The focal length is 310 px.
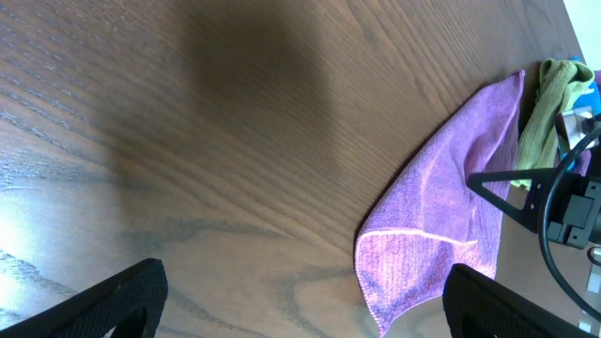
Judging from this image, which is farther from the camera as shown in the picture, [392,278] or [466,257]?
[466,257]

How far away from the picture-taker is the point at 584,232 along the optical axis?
9.87 inches

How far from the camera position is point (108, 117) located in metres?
0.161

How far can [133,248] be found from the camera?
17.4 centimetres

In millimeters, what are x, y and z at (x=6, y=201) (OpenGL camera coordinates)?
(-140, -15, -142)

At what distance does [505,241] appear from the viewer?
0.469 m

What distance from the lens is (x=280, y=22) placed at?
0.214 m

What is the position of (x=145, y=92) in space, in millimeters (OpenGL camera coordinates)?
(-89, 43, -170)

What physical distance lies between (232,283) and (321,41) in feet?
0.625

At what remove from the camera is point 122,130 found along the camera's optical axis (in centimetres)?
16.6

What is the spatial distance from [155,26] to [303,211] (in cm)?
15.8

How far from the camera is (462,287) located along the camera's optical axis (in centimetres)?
8.4

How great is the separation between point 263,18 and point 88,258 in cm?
18.0

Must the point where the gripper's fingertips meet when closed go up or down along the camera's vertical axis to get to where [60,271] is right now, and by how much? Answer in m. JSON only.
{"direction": "down", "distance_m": 0.019}

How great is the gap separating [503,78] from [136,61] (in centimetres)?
44.7

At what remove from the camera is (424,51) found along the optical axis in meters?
0.310

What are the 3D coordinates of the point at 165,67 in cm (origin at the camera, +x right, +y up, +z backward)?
(-7.9, 5.9, -17.5)

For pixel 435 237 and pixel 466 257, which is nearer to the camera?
pixel 435 237

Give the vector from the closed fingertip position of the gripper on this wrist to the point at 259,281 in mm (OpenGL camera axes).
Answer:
(-31, -49, -129)

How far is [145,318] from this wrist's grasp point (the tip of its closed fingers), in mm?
46

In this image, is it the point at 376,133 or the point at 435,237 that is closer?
the point at 376,133

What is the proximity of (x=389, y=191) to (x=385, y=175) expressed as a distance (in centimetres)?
1.6

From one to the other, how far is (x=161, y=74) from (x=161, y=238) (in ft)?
0.315

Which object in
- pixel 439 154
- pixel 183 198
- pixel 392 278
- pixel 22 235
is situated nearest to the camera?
pixel 22 235

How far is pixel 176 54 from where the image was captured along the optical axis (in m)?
0.177

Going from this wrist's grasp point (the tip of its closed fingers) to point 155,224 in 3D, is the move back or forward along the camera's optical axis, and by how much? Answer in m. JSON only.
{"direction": "forward", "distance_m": 0.085}

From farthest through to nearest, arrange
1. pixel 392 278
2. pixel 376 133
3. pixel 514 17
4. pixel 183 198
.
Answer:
pixel 514 17, pixel 392 278, pixel 376 133, pixel 183 198
